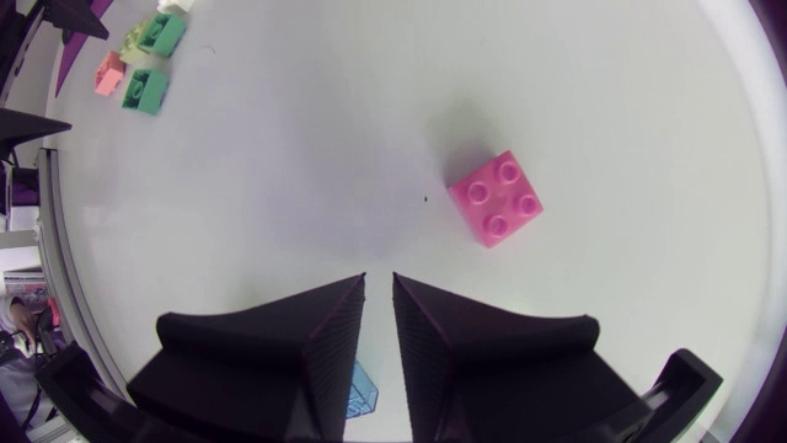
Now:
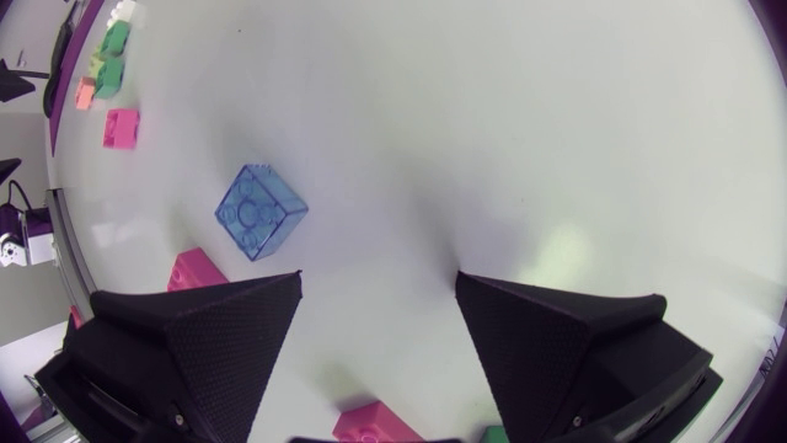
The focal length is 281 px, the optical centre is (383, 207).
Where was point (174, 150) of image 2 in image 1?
[241, 275]
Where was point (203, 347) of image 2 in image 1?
on the gripper
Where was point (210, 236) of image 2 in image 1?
hidden
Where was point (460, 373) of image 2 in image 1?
out of view
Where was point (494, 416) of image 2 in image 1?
out of view
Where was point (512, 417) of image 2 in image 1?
on the gripper
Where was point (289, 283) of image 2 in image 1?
on the gripper
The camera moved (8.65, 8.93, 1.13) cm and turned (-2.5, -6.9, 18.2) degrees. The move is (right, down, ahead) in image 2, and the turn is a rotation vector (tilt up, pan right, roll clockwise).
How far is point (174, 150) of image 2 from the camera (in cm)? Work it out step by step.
Same point in image 1: (241, 275)
Lens distortion: too large to triangulate
Estimated depth ≈ 14.1 cm
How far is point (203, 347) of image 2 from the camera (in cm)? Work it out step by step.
Same point in image 1: it moves with the camera, so can't triangulate
Estimated depth ≈ 4.7 cm
